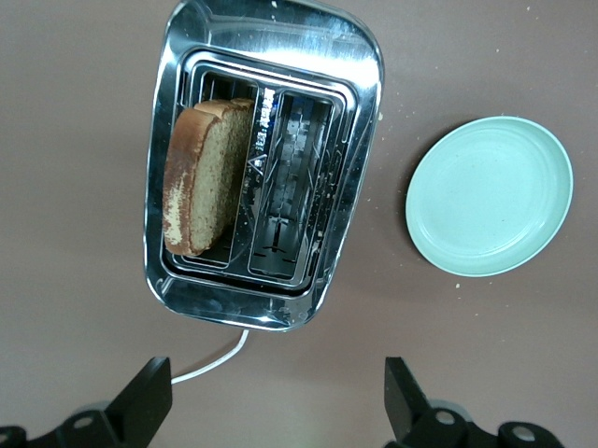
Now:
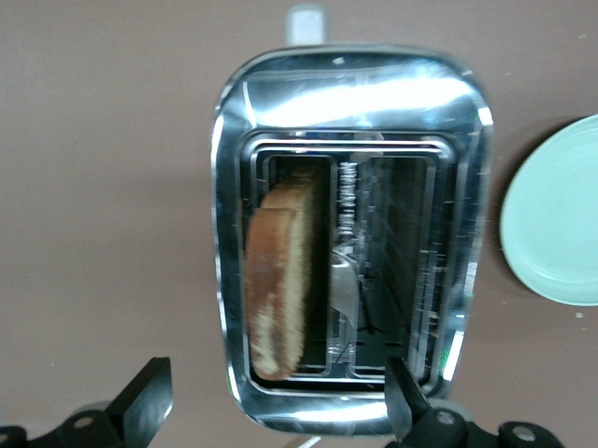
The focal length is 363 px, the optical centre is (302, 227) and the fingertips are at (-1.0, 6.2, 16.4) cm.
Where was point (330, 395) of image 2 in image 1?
[226, 287]
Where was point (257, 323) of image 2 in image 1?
[170, 195]
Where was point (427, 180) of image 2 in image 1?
[331, 119]
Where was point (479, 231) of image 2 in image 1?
[366, 171]
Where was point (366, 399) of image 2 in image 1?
[256, 295]
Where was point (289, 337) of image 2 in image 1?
[196, 219]
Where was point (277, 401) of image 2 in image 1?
[182, 284]
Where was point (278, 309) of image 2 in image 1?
[189, 186]
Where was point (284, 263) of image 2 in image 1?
[200, 151]
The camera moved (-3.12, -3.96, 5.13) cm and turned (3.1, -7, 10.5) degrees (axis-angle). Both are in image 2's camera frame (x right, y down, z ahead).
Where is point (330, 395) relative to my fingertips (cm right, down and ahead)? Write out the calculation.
In image 1: (226, 287)
Lens distortion: small
Corrected for the turn = (226, 287) rotated by (-3.1, 7, -10.5) degrees = (284, 315)
Disparity in y = 315 - 395 = -80 px
Pixels from centre = 315 - 227 = 88 px
Depth = (focal length · move down - pixels from centre · move ahead) / disparity = (363 · (-3.96) - 88 · 5.13) / (-80) = (-1437.48 - 451.44) / (-80) = -1888.92 / (-80) = 23.6 cm
Right of the camera = (x - centre x) · depth / focal length = (330 - 302) · 23.6 / 363 = 1.8 cm
Down from the camera = (y - centre y) · depth / focal length = (395 - 227) · 23.6 / 363 = 10.9 cm
From the fingertips = (right, down, depth) - fingertips = (1.8, 10.9, 23.6) - (-1.0, 6.2, 16.4) = (2.8, 4.7, 7.2) cm
Between the fingers? no
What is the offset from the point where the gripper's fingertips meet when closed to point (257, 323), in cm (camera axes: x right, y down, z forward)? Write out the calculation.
In image 1: (170, 195)
Lens distortion: small
Corrected for the turn = (170, 195) rotated by (-3.1, 7, -10.5) degrees = (217, 235)
Disparity in y = 235 - 323 = -88 px
Pixels from centre = 235 - 227 = 8 px
Depth = (focal length · move down - pixels from centre · move ahead) / disparity = (363 · (-3.96) - 8 · 5.13) / (-88) = (-1437.48 - 41.04) / (-88) = -1478.52 / (-88) = 16.8 cm
Right of the camera = (x - centre x) · depth / focal length = (257 - 302) · 16.8 / 363 = -2.1 cm
Down from the camera = (y - centre y) · depth / focal length = (323 - 227) · 16.8 / 363 = 4.4 cm
From the fingertips = (right, down, depth) - fingertips = (-2.1, 4.4, 16.8) - (-1.0, 6.2, 16.4) = (-1.1, -1.8, 0.4) cm
Between the fingers? maybe
